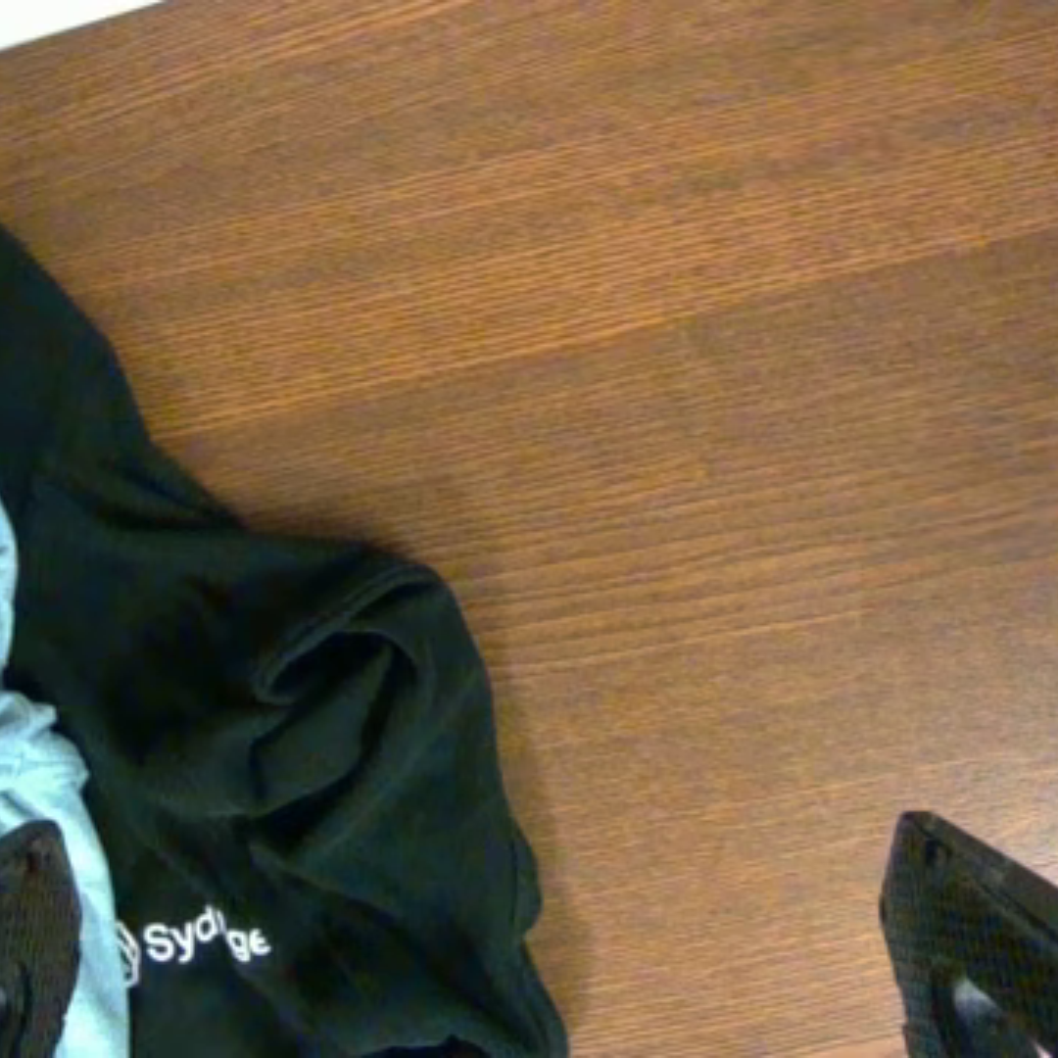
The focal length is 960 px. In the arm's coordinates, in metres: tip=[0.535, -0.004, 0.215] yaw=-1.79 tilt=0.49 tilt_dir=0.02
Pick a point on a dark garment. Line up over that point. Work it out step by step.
Dark garment: at (254, 662)
Spot straight below the gripper: (567, 647)
Error right in the picture: about -0.093 m
Error up in the picture: about -0.004 m
Picture right, in the arm's axes = (cos(yaw), sin(yaw)) = (cos(-1.79), sin(-1.79)) = (-0.217, -0.976)
Picture up, in the arm's axes = (-sin(yaw), cos(yaw)) = (0.976, -0.217)
Move = error right * picture right + error up * picture up = -0.093 * (-0.217, -0.976) + (-0.004) * (0.976, -0.217) = (0.016, 0.092) m
Target = tip + move = (0.535, -0.004) + (0.016, 0.092) = (0.551, 0.088) m
Distance to move = sqrt(0.016^2 + 0.092^2) = 0.093 m
Lined up before moving (within 0.02 m)? 0.093 >= 0.02, so no
